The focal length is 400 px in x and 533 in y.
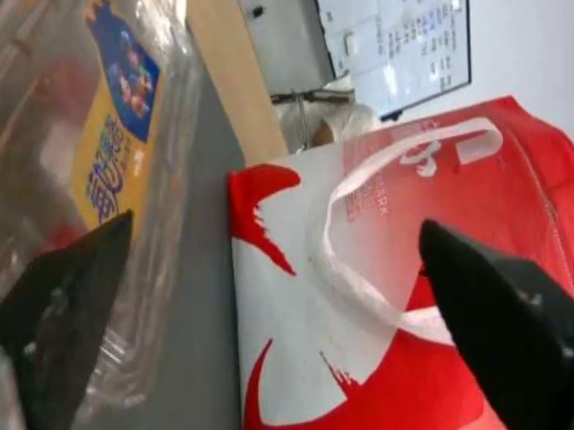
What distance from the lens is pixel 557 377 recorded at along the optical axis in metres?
0.08

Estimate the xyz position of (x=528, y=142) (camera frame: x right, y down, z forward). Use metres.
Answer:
(0.150, -0.034, 0.263)

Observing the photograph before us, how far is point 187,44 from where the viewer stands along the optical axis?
381mm

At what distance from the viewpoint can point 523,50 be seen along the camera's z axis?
2834 millimetres

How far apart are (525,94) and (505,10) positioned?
21.90 inches

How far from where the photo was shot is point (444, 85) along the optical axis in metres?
3.04

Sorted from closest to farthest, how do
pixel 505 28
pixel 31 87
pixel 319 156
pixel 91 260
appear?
pixel 91 260
pixel 31 87
pixel 319 156
pixel 505 28

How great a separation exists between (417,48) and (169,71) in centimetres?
285.4

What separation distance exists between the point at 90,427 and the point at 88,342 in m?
0.12

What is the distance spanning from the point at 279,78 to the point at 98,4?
9.906 ft

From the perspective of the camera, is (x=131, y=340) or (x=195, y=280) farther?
(x=195, y=280)

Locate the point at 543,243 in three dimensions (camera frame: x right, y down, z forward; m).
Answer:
(0.149, 0.013, 0.245)

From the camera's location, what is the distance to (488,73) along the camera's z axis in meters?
2.94

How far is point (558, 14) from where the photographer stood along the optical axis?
106.52 inches

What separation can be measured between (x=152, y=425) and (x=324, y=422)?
0.382 feet

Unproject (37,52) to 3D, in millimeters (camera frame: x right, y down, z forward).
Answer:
(-129, -63, 195)

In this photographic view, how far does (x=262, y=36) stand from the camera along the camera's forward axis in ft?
9.80

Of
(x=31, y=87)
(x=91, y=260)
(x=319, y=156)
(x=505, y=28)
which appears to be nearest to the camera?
(x=91, y=260)

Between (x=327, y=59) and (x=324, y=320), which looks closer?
(x=324, y=320)

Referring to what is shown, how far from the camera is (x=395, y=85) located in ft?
10.08

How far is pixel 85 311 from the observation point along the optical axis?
91 mm

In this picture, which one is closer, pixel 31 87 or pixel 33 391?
pixel 33 391

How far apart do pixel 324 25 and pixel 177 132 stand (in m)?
2.68
